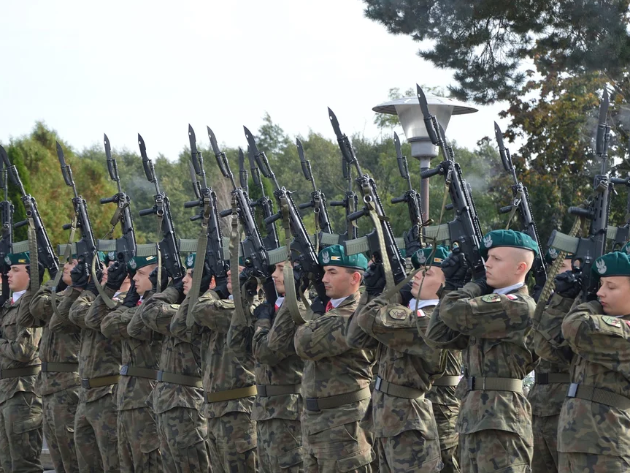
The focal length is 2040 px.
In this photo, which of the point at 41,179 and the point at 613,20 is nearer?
the point at 613,20

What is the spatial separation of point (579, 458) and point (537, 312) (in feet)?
3.66

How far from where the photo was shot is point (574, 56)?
74.6ft

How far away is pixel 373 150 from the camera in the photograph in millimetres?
73330

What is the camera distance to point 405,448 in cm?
1182

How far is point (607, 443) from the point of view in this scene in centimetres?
1014

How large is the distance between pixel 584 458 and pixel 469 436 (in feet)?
3.25

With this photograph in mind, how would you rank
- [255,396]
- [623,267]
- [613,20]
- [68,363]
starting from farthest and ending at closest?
[613,20] > [68,363] > [255,396] > [623,267]

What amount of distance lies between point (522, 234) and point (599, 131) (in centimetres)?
172

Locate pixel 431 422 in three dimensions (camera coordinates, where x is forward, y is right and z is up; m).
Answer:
(12.06, 0.69, -1.10)

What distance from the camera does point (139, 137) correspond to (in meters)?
18.8

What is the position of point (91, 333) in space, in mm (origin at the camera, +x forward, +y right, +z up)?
(17430, -1913, -825)

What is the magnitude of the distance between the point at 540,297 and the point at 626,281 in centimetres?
102

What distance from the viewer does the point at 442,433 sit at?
13.3m

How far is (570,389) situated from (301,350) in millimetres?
2602

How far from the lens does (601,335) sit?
10.1 metres

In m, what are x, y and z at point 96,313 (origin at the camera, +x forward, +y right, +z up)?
(16.92, -1.81, -0.64)

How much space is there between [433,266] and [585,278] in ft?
4.19

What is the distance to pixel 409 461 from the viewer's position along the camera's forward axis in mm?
11785

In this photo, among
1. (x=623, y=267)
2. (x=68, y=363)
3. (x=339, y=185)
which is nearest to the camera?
(x=623, y=267)

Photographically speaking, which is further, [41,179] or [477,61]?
[41,179]

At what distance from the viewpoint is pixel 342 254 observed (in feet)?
43.6

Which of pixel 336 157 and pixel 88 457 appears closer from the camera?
pixel 88 457
